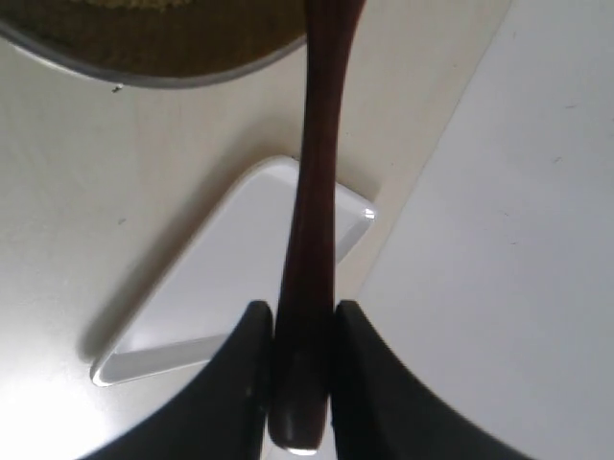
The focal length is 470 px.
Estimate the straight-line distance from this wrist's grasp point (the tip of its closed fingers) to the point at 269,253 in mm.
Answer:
262

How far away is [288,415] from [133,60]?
0.281 feet

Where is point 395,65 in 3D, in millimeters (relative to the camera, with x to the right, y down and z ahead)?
(62, -99, 326)

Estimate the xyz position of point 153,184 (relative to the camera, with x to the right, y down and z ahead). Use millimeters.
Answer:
(-74, -12, 232)

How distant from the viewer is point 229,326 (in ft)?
1.393

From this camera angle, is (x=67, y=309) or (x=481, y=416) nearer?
(x=67, y=309)

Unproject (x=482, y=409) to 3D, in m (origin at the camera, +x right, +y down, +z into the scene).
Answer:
(0.221, 0.251, 0.598)

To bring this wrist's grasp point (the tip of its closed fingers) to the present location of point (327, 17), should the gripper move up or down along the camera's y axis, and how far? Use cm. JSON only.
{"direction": "up", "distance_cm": 7.4}

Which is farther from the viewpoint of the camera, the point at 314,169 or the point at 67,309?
the point at 67,309

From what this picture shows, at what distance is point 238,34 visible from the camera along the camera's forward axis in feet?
0.434

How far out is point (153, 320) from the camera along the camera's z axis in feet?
1.044

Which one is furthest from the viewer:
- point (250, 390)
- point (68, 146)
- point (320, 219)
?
point (68, 146)

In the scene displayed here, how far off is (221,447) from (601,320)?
478 mm

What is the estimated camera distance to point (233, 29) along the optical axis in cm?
13.3

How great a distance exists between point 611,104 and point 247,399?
1.296 feet

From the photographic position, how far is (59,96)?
16.8 centimetres

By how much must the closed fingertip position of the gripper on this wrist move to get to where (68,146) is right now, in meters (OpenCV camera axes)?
(-0.091, -0.056, 0.064)

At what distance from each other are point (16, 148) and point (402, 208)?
1.496ft

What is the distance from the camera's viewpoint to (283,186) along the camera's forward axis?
0.322 meters

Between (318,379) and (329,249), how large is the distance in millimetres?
28

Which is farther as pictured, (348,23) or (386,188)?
(386,188)

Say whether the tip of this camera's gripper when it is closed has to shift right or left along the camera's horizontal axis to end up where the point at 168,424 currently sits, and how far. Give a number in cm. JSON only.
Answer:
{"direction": "left", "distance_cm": 1.9}

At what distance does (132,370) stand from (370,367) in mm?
293

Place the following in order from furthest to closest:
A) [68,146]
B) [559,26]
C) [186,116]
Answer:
[559,26] > [186,116] > [68,146]

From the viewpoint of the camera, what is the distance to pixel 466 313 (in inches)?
21.87

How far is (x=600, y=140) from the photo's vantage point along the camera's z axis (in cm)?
38.1

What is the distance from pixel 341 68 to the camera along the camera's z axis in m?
0.106
